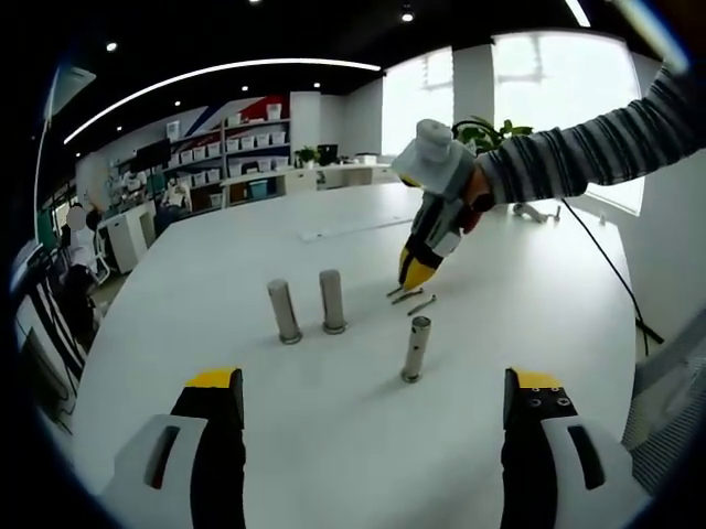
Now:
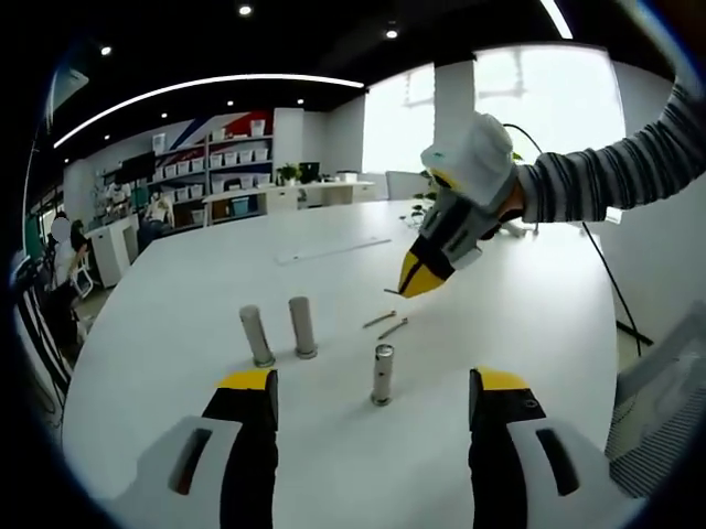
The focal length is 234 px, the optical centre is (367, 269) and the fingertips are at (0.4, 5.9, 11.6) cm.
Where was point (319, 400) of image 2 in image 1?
[348, 376]
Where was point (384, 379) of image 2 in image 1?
[418, 354]
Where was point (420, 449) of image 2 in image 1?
[452, 428]
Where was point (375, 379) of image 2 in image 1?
[408, 354]
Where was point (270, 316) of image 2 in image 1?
[299, 290]
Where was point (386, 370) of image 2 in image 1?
[421, 344]
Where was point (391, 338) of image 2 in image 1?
[422, 313]
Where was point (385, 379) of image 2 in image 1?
[418, 354]
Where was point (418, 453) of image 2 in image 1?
[450, 432]
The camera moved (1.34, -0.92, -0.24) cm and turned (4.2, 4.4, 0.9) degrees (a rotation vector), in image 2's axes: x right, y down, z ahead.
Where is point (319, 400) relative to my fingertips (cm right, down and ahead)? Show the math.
Same point in image 1: (348, 376)
Lens distortion: too large to triangulate
Estimated depth ~ 17.8 cm
Right of the camera ~ -4.2 cm
Down from the camera ~ 11.4 cm
Offset = (right, down, depth) - fingertips = (-4.2, 11.4, 17.8) - (0.4, 5.9, 11.6) = (-4.6, 5.5, 6.2) cm
Between the fingers? no
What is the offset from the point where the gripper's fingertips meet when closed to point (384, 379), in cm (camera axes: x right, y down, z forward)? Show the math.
Same point in image 1: (418, 354)
Lens distortion: too large to triangulate
Estimated depth ~ 16.4 cm
Right of the camera ~ 1.3 cm
Down from the camera ~ 8.4 cm
Offset = (right, down, depth) - fingertips = (1.3, 8.4, 16.4) - (0.4, 5.9, 11.6) = (0.9, 2.5, 4.8) cm
Between the fingers? no
